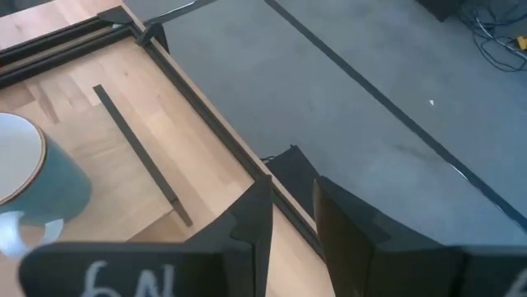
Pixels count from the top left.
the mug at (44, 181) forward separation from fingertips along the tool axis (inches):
5
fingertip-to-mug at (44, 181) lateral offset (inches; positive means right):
-8
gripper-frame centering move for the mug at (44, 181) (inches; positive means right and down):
[-8, 2]
